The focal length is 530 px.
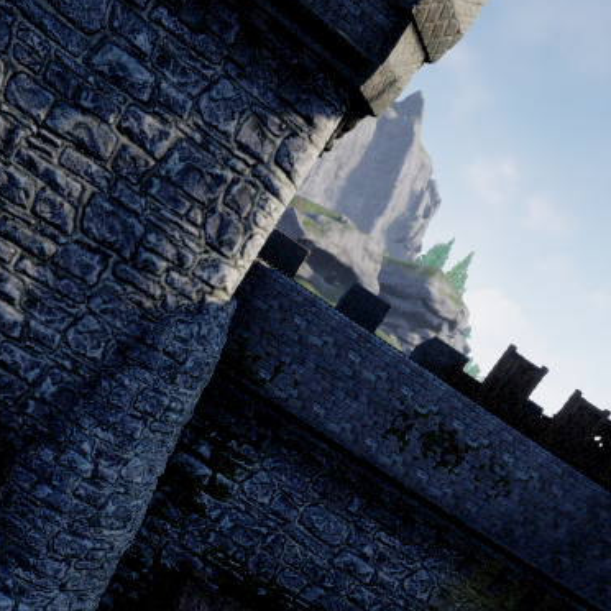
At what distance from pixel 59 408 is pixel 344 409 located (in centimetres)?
618

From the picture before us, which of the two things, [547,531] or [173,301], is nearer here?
[173,301]

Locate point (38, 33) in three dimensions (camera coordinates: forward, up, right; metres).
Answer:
(9.47, 4.37, -4.43)

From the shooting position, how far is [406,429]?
40.2ft

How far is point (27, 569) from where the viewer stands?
32.2 ft

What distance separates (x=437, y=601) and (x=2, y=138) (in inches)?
561

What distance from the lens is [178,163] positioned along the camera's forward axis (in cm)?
1007

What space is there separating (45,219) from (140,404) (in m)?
3.80

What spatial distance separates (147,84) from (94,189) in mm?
2026

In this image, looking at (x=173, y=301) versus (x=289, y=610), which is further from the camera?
(x=289, y=610)

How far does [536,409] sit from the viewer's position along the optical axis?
54.5 feet

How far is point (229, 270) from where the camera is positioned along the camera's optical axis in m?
10.5

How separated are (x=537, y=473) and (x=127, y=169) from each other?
11.3 metres

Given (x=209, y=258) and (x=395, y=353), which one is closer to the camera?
(x=209, y=258)

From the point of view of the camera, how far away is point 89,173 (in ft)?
32.3

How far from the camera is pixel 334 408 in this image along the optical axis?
1222 centimetres

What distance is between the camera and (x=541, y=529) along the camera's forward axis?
1242cm

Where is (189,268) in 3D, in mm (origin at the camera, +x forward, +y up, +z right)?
(10336, 621, -2241)

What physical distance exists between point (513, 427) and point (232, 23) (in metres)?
10.9

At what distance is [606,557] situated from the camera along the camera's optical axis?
40.9ft

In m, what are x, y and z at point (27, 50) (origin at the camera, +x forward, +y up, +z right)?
(9.47, 4.13, -4.65)
